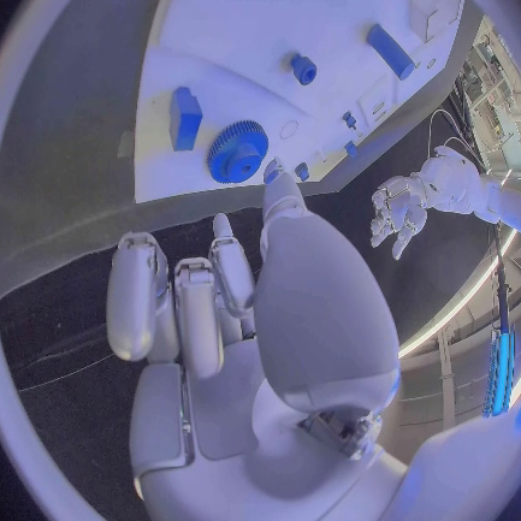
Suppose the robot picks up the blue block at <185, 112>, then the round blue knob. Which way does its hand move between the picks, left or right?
right
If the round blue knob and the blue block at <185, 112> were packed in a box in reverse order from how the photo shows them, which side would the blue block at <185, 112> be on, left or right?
right
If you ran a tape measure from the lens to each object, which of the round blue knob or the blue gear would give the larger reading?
the blue gear
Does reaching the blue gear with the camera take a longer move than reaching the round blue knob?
yes
